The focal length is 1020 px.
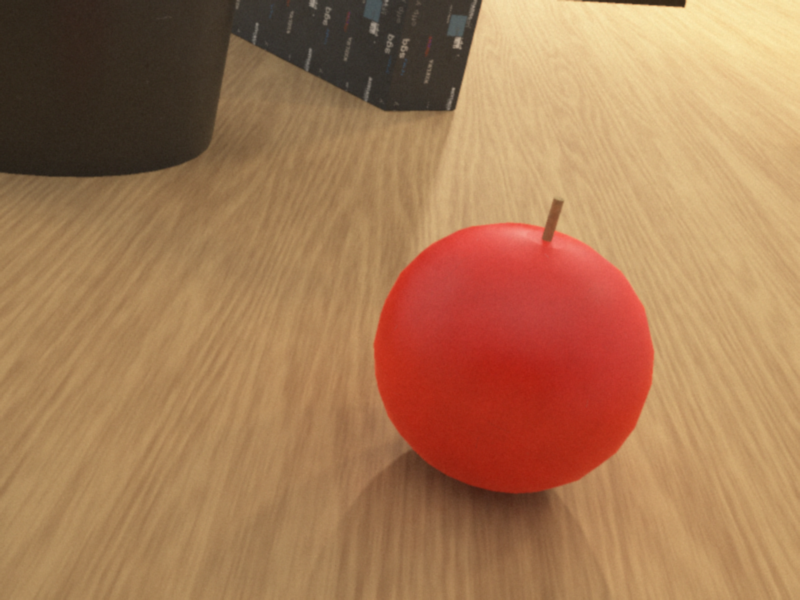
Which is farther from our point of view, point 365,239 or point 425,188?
point 425,188

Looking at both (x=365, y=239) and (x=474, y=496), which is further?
(x=365, y=239)

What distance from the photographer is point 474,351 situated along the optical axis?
0.711ft

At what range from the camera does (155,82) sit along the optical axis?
1.236 ft

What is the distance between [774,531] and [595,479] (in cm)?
4.7

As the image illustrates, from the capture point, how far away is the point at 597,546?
23.8 centimetres

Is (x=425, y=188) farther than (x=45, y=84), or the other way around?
(x=425, y=188)

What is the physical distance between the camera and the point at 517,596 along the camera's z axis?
0.707ft

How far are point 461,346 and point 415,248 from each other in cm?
16.9

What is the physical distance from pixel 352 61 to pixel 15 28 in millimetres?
256

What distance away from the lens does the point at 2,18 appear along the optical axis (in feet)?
1.107

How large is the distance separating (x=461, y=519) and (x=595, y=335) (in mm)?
54

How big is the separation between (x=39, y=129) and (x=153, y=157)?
1.85 inches

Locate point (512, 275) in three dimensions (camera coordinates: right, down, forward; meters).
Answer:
(0.024, -0.005, 0.222)

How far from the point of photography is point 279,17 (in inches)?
24.13

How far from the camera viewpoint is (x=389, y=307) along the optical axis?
0.783 feet

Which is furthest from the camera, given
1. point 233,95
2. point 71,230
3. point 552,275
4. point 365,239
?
point 233,95

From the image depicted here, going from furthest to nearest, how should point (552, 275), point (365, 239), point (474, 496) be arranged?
point (365, 239) → point (474, 496) → point (552, 275)

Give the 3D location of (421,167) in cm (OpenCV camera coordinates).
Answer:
(1.0, -6.2, 47.9)

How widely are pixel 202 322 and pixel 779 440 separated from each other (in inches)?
6.89

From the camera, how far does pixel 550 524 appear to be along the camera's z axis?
24.2 cm

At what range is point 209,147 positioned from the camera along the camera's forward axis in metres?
0.437

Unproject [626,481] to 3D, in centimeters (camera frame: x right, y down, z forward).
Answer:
(5.9, 4.7, 26.7)
